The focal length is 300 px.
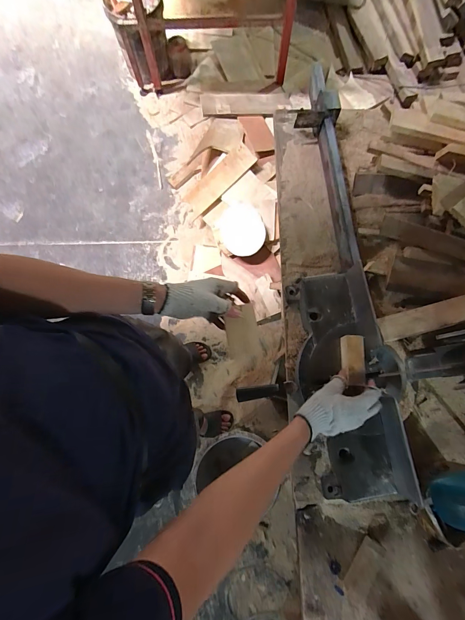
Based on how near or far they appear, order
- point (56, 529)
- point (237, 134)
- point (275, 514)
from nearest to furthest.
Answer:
point (56, 529) → point (275, 514) → point (237, 134)

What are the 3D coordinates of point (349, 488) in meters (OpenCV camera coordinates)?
(0.219, 0.335, 0.521)

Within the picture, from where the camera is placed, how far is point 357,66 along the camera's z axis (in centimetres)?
161.0

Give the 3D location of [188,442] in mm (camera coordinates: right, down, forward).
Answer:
(-71, 224, 483)

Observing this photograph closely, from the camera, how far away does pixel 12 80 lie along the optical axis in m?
1.79

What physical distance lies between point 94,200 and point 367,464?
1.65 metres

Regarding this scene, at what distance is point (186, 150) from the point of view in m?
1.63

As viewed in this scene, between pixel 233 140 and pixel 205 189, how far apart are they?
27.3cm

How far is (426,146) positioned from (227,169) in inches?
37.21

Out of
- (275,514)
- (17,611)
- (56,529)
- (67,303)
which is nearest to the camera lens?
(17,611)

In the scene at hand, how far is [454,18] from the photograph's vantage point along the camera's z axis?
1.37 meters

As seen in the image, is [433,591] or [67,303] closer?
[67,303]

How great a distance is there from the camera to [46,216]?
61.63 inches

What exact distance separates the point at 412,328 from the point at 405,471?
0.26 m

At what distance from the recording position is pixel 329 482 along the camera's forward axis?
1.799 feet

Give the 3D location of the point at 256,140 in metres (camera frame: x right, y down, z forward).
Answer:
(0.125, -0.808, 1.502)

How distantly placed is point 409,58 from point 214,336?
5.364 feet

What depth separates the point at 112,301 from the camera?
18.19 inches

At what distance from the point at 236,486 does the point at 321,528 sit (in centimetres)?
29.6

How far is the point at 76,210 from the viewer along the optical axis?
1.57m

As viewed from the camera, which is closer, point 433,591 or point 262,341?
point 433,591

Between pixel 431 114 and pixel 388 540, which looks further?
pixel 431 114

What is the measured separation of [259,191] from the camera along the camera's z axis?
4.588 feet
